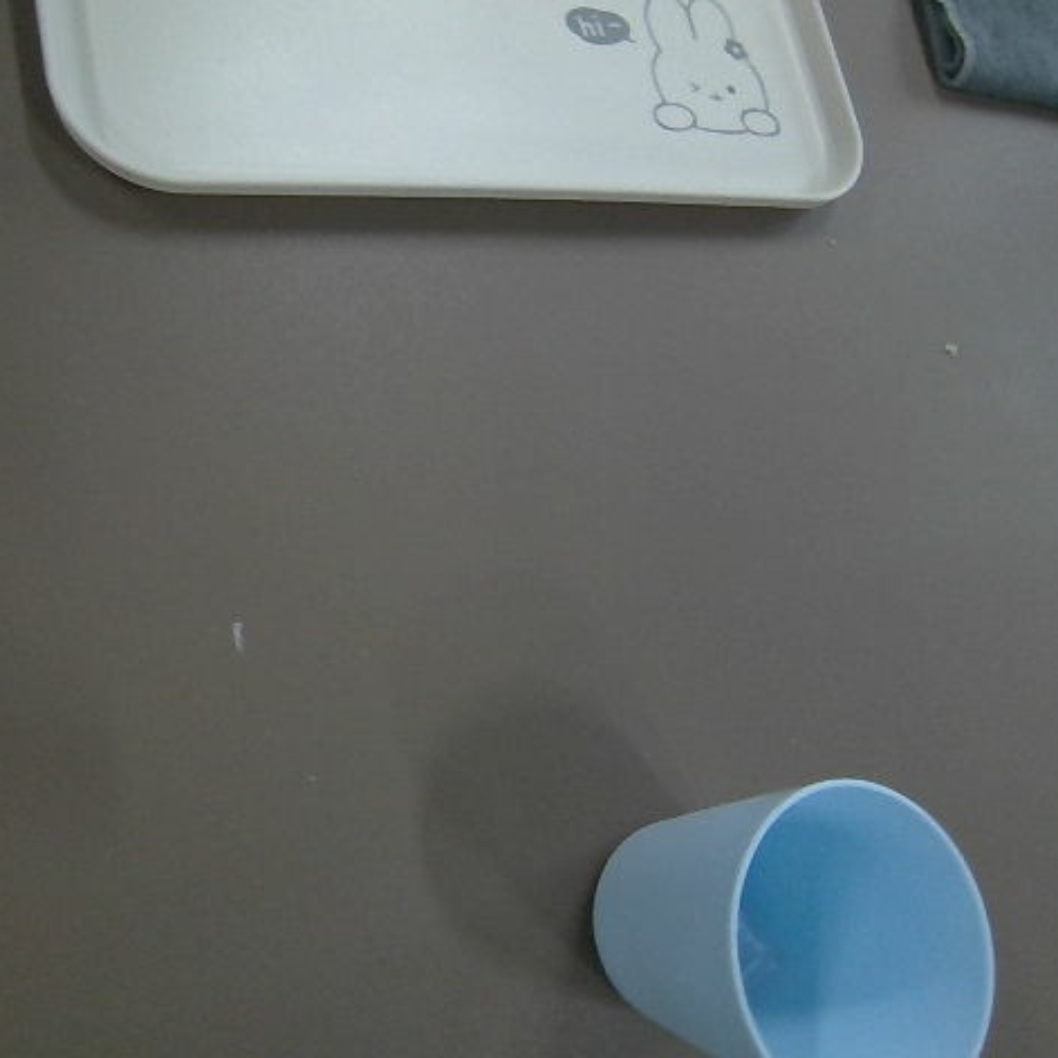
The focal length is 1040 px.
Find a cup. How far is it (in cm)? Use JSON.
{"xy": [805, 922], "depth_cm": 30.3}
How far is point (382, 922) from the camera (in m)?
0.292
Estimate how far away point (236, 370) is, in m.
0.316
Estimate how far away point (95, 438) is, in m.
0.297
